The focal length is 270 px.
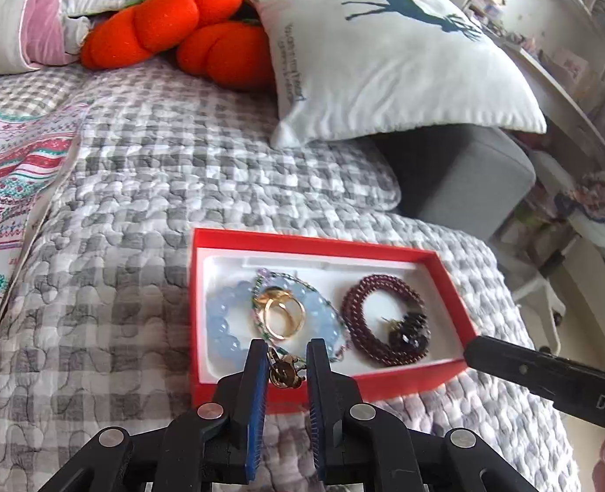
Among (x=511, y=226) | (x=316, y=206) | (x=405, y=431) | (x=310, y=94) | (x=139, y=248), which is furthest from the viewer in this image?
(x=511, y=226)

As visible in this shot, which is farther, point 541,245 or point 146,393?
point 541,245

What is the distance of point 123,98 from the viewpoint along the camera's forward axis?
404 millimetres

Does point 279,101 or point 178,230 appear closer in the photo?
point 178,230

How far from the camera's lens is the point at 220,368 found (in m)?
0.14

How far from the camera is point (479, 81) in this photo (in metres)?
0.35

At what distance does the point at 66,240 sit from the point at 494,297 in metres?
0.44

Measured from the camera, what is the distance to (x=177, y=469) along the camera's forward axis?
0.05m

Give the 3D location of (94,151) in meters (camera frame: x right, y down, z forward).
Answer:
(-0.238, -0.112, 0.306)

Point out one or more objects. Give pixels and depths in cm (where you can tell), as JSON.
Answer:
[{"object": "orange cushion", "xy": [186, 32], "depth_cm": 48.5}, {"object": "pale blue bead bracelet", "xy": [221, 317]}, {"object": "checked quilt", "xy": [116, 317], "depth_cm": 17.8}, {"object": "white pillow", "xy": [378, 63], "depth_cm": 35.6}, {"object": "small gold earring", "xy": [284, 373]}, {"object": "red box", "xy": [454, 306], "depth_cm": 21.5}]

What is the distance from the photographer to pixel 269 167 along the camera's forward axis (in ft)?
1.25

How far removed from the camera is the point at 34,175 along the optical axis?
0.26 metres

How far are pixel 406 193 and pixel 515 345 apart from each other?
1.110ft

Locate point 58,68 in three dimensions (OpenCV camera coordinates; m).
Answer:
(-0.547, -0.414, 0.490)

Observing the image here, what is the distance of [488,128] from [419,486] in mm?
469

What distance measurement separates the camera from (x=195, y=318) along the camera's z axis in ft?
0.46

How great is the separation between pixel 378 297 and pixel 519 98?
378mm

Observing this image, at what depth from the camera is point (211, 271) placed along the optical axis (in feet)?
0.59
